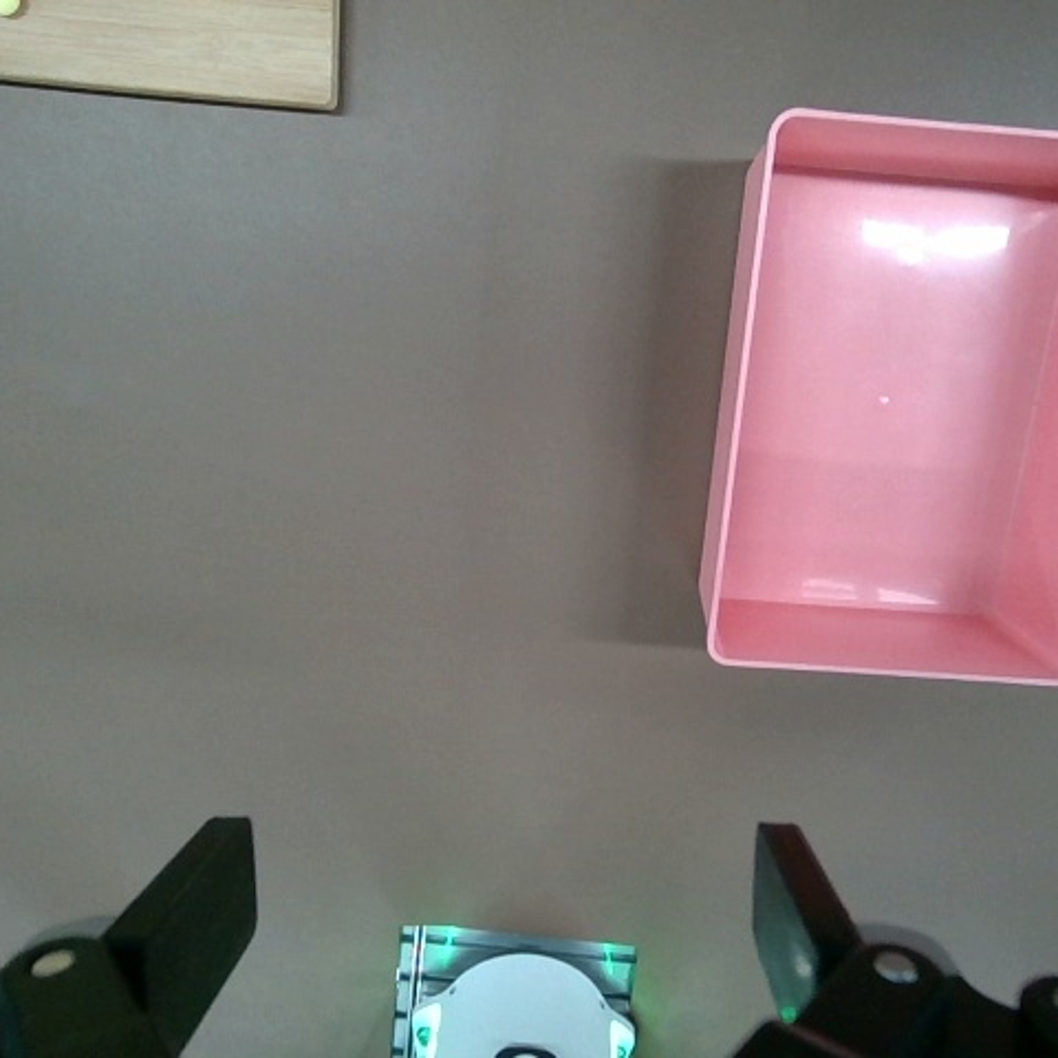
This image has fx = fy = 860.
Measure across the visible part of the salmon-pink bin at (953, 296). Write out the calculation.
Physical size ≈ 32.1 cm
Opposite edges: (917, 675), (981, 127)
Apparent size = √((981 - 917)² + (675 - 127)²) = 552 px
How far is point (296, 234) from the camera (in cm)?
56.0
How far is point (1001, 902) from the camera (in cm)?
68.8
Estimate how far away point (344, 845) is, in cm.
67.6
